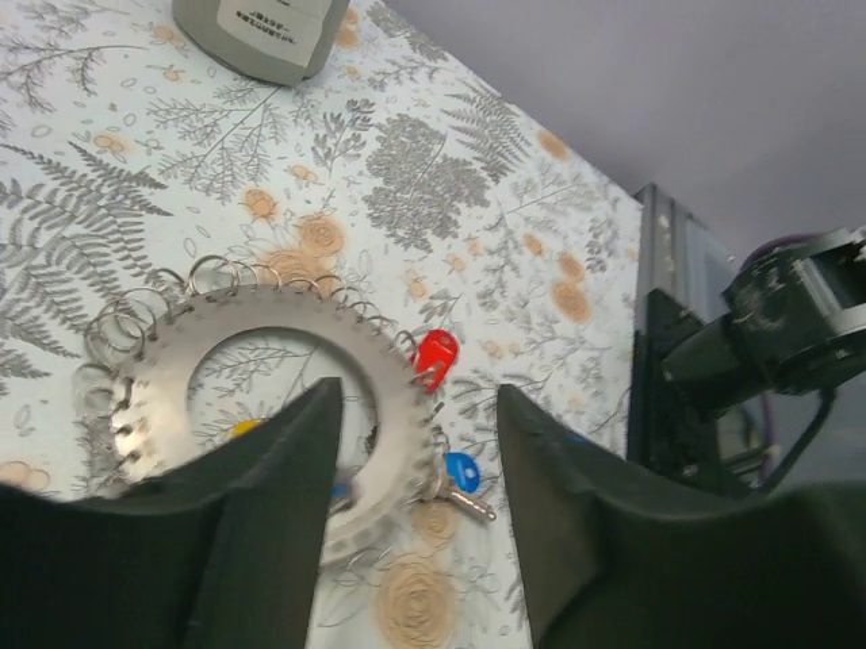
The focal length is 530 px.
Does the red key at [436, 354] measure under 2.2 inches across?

Yes

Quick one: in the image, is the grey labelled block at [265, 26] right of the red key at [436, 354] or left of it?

Left

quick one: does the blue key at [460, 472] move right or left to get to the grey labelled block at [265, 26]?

Left

